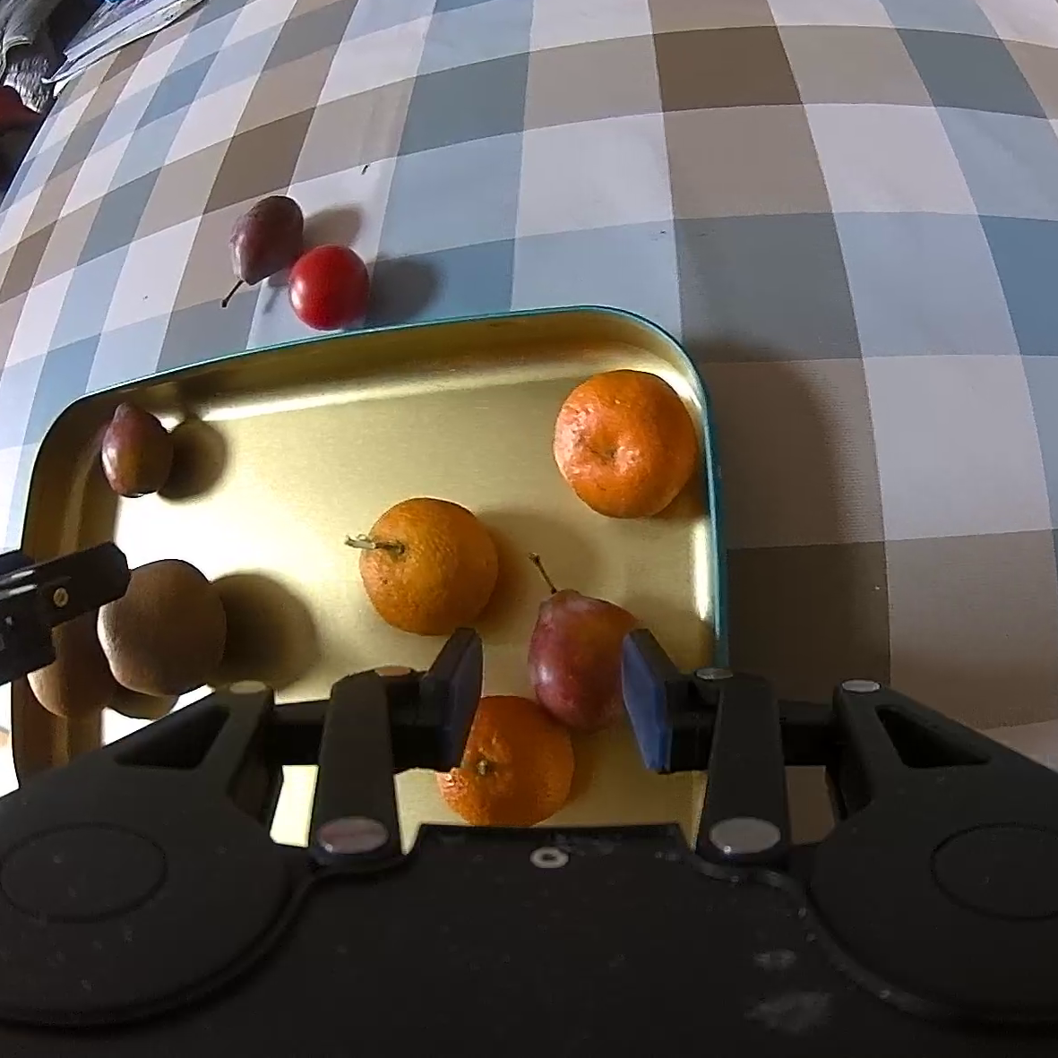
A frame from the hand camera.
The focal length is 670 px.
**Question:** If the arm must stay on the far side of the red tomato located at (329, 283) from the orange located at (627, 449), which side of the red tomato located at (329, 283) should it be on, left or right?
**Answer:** left

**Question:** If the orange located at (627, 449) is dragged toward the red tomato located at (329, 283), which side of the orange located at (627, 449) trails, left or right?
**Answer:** right

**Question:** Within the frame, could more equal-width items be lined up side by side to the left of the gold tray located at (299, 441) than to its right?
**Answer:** no

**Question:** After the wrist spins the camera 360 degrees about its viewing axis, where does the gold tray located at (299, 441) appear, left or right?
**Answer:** left

